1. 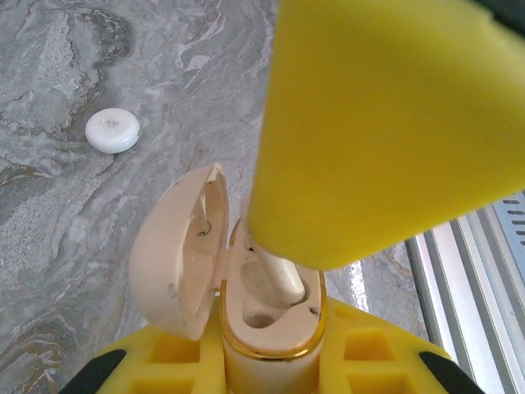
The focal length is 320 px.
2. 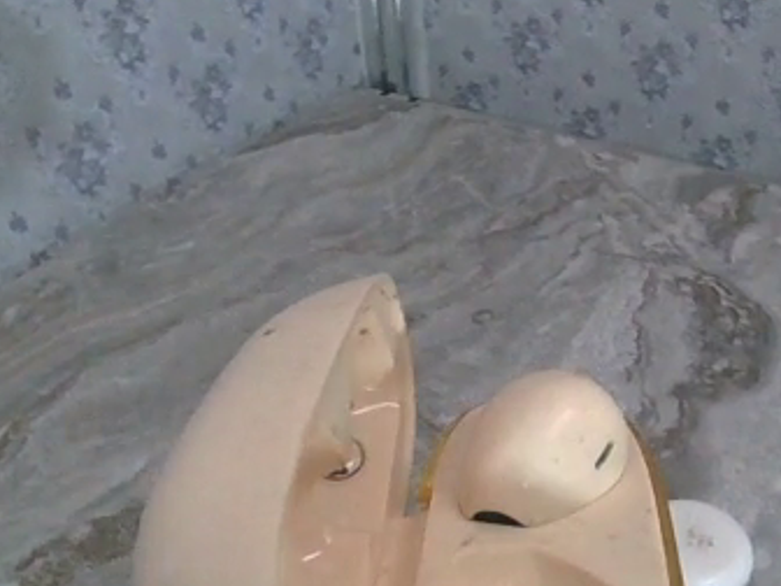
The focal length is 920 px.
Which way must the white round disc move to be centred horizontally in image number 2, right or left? left
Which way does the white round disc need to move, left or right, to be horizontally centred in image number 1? right
